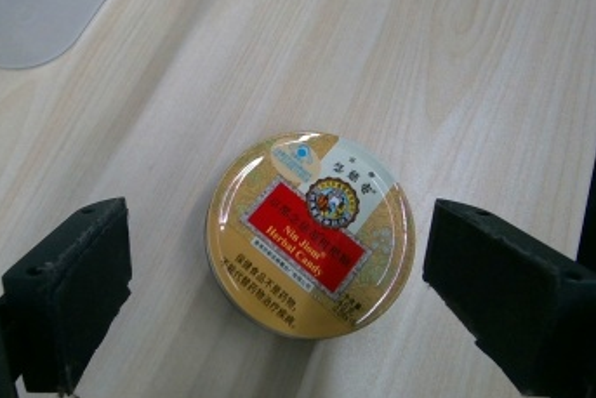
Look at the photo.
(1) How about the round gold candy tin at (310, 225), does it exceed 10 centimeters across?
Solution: no
